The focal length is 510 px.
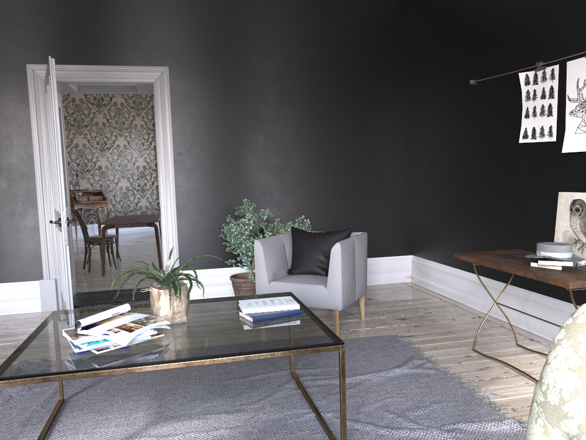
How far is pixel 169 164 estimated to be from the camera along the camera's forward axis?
549 cm

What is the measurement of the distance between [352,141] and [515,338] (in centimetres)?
299

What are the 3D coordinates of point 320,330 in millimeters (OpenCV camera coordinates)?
(134, 483, 2449)

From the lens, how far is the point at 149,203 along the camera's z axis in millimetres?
14067

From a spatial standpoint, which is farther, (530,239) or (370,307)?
(370,307)

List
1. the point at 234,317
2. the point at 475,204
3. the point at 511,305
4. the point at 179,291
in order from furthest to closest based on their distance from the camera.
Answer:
1. the point at 475,204
2. the point at 511,305
3. the point at 234,317
4. the point at 179,291

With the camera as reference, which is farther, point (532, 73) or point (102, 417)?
point (532, 73)

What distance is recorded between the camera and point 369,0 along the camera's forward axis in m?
5.84

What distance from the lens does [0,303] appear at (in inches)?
206

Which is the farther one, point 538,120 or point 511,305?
point 511,305

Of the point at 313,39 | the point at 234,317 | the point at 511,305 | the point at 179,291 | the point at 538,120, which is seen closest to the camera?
the point at 179,291

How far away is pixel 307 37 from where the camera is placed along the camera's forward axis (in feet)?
18.8

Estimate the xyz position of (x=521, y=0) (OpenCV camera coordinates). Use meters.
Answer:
(1.84, -1.84, 4.08)

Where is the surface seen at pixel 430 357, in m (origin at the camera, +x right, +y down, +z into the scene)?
(0.98, 0.90, 3.61)

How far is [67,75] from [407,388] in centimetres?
447

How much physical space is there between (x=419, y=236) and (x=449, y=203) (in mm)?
799

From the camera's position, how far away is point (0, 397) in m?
3.14

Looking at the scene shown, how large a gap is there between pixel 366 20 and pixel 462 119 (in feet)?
5.79

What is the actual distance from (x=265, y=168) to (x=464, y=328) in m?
2.75

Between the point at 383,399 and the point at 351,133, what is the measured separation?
366 cm

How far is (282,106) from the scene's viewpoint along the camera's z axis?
572cm

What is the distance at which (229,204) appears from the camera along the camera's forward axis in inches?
224

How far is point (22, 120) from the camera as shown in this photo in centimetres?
515
